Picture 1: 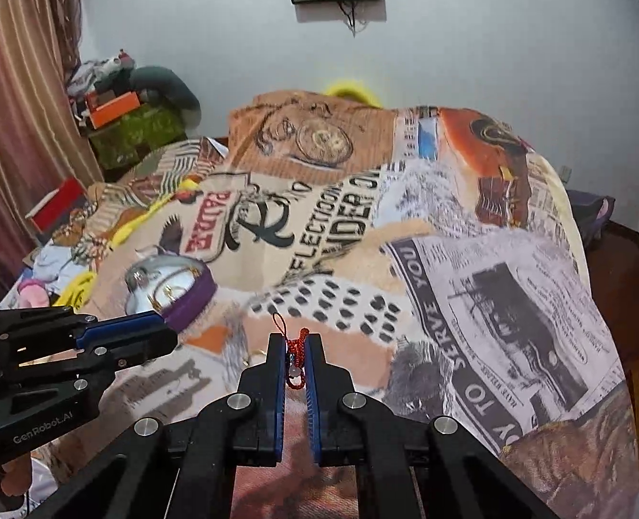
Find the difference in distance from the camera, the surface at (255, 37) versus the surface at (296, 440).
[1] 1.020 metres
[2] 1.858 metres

1

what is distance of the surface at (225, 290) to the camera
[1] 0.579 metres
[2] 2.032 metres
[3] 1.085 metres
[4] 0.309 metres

4

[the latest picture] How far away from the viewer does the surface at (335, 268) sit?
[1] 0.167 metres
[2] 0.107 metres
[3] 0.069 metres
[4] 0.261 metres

4

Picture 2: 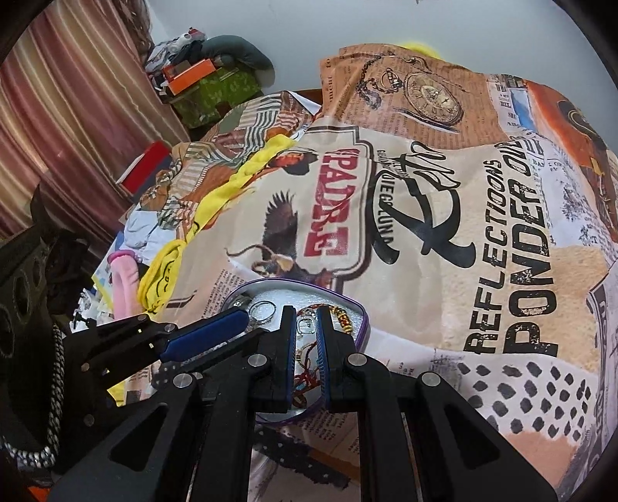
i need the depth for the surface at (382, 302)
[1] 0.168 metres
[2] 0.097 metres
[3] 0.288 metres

1

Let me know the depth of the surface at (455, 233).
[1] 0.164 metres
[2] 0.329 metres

1

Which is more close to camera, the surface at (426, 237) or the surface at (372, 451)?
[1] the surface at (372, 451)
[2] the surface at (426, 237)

1

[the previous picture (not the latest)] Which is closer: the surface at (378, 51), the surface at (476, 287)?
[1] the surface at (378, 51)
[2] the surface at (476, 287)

2

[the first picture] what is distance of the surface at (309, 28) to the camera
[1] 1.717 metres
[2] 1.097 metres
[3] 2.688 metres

2

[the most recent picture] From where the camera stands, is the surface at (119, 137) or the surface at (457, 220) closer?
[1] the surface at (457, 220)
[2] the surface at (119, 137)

1

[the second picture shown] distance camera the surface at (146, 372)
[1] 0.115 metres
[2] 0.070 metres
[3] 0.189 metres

3

